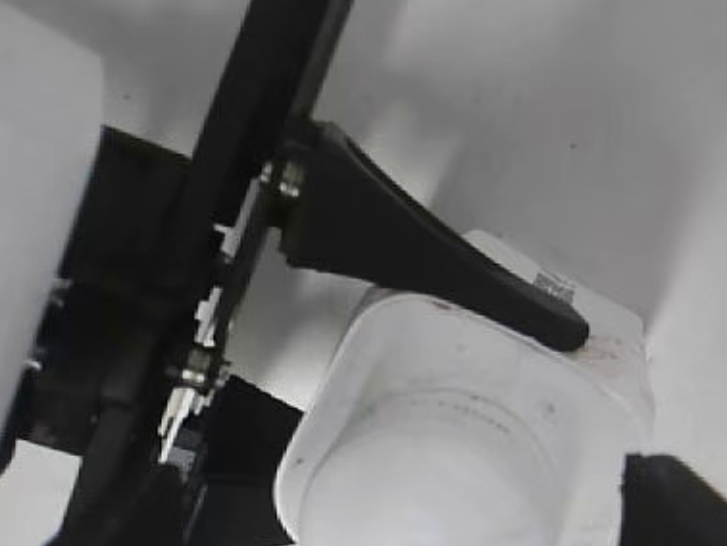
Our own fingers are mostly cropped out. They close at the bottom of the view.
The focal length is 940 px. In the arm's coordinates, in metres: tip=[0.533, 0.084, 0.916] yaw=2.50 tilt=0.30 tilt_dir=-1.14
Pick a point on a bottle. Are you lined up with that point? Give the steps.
Bottle: at (581, 368)
Going straight down, the gripper lands at: (431, 471)
Gap right in the picture ≈ 0.019 m
Gap up in the picture ≈ 0.006 m
Picture right, in the arm's axes = (cos(yaw), sin(yaw)) = (cos(2.50), sin(2.50)) = (-0.801, 0.598)
Picture up, in the arm's axes = (-sin(yaw), cos(yaw)) = (-0.598, -0.801)
Move = gap right × picture right + gap up × picture up = 0.019 × (-0.801, 0.598) + 0.006 × (-0.598, -0.801) = (-0.019, 0.007) m
Goal = tip + move = (0.533, 0.084) + (-0.019, 0.007) = (0.514, 0.091) m
Distance to move = √((-0.019)² + 0.007²) = 0.02025 m
Lined up (within 0.02 m)? 0.02025 ≥ 0.02, so no
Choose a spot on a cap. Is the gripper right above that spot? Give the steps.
Cap: at (427, 527)
Going straight down, the gripper lands at: (431, 471)
Gap right in the picture ≈ 0.000 m
Gap up in the picture ≈ -0.009 m
Picture right, in the arm's axes = (cos(yaw), sin(yaw)) = (cos(2.50), sin(2.50)) = (-0.801, 0.598)
Picture up, in the arm's axes = (-sin(yaw), cos(yaw)) = (-0.598, -0.801)
Move = gap right × picture right + gap up × picture up = 0.000 × (-0.801, 0.598) + (-0.009) × (-0.598, -0.801) = (0.005, 0.007) m
Goal = tip + move = (0.533, 0.084) + (0.005, 0.007) = (0.538, 0.091) m
Distance to move = √(0.005² + 0.007²) = 0.009 m
Lined up (within 0.02 m)? 0.009 < 0.02, so yes
